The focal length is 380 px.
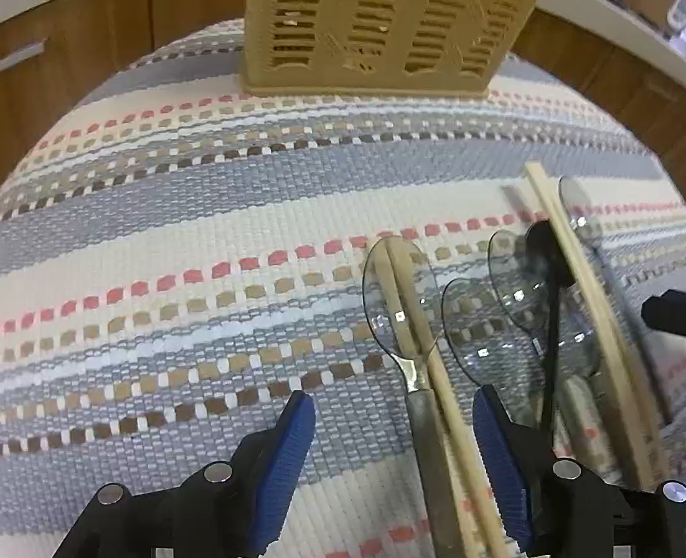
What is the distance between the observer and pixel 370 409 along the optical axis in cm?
14.1

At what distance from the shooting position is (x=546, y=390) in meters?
0.147

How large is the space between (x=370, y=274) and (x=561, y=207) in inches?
4.62

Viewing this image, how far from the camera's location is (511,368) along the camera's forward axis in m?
0.157

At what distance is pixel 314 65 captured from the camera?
0.209 meters

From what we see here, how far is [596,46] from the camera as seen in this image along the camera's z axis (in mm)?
382

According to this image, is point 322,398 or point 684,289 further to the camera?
point 684,289

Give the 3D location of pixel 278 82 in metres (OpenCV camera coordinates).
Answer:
(-0.044, -0.123, 0.216)

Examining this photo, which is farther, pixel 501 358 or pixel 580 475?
pixel 501 358

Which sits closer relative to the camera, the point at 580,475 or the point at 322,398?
the point at 580,475

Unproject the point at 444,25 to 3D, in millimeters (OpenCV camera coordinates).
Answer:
(57, -160, 196)

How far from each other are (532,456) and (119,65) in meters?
0.415

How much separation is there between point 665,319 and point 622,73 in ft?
1.764

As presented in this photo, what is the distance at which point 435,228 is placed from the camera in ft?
0.616

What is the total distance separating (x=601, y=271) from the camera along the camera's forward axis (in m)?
0.196

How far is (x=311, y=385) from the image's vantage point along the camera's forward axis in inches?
5.62

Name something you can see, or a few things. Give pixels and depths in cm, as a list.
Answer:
- striped mat (147, 277): 15.3 cm

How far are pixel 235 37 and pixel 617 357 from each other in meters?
0.343
